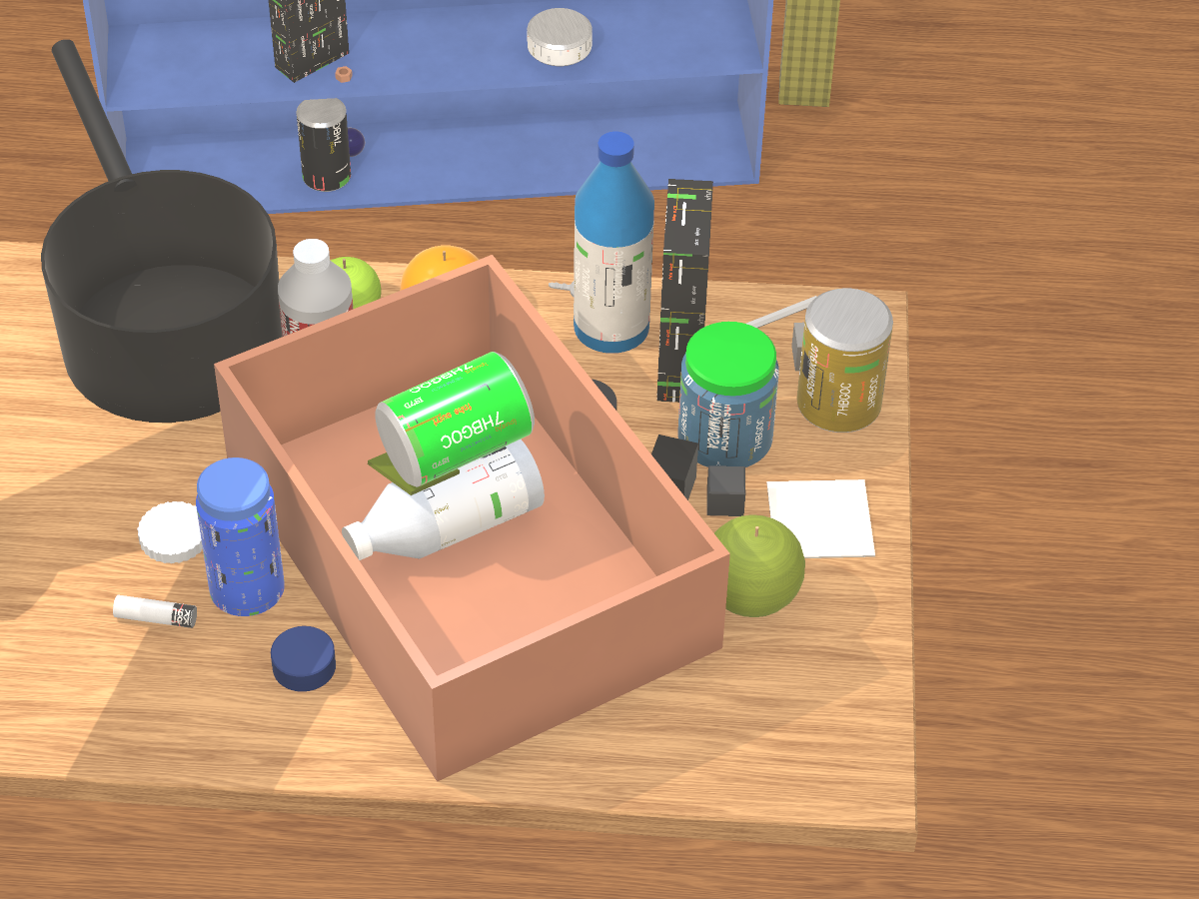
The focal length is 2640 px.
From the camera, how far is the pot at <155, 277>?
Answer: 2.39 metres
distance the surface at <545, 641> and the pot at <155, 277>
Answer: 0.62 metres
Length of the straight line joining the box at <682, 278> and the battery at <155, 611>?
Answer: 0.51 metres
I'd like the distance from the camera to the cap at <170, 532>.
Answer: 2.18 metres
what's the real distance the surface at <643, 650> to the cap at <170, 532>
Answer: 0.42 metres
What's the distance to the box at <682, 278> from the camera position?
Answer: 2.19 metres
